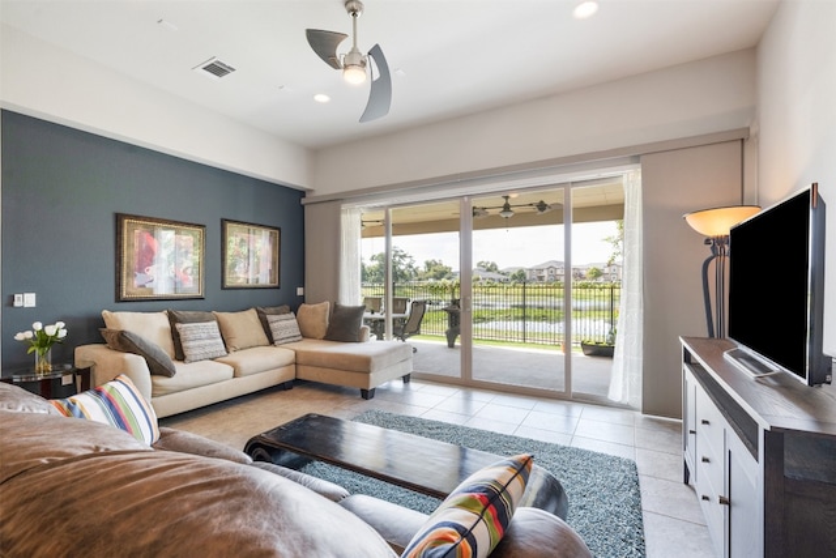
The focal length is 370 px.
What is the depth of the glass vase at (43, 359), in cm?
293.5
